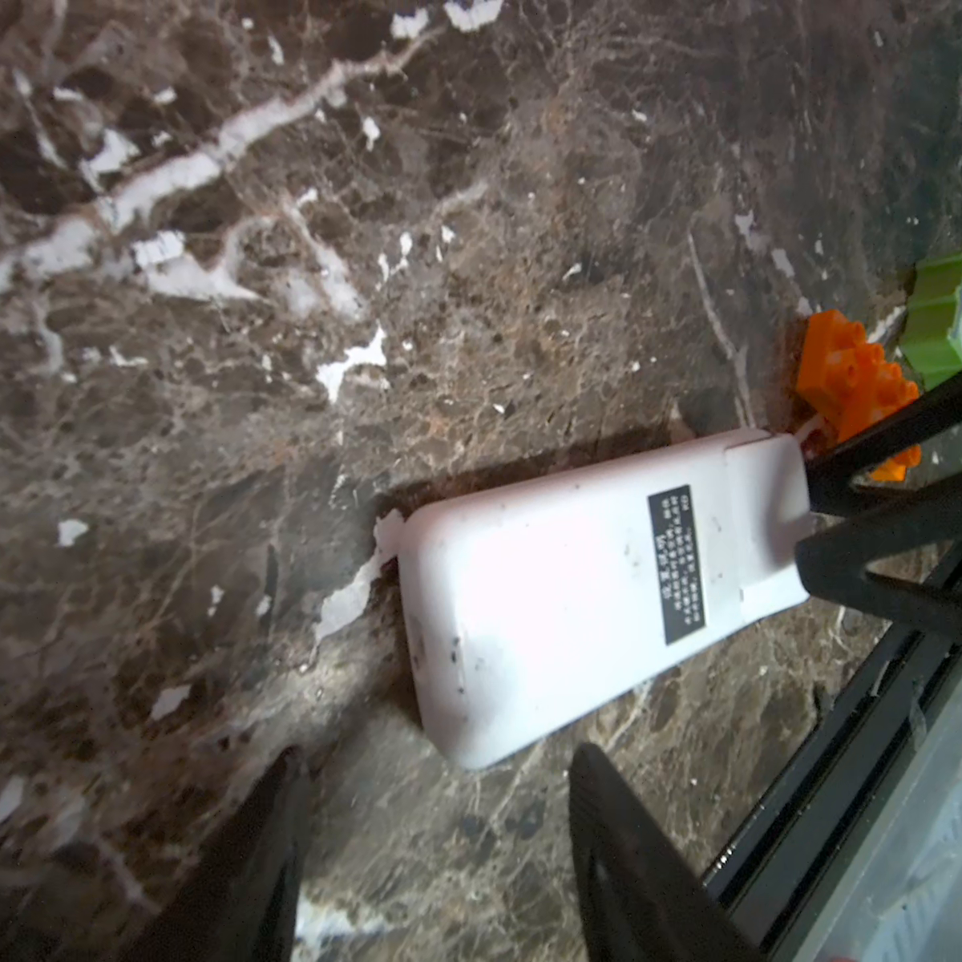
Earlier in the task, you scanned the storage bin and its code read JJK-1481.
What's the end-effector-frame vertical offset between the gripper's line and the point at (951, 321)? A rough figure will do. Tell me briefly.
Approximately 0.03 m up.
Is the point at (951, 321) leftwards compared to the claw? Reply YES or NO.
NO.
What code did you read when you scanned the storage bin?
The storage bin's code was JJK-1481.
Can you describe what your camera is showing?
A white plastic device with a dark printed label lies on a brown marbled surface, with orange and green plastic pieces to the right and black gripper parts around it.
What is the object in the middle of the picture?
A white rounded plastic device, like a remote control
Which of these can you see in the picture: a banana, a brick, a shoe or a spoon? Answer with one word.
Brick
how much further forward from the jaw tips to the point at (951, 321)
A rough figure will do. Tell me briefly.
Roughly 0.17 m ahead of the tips.
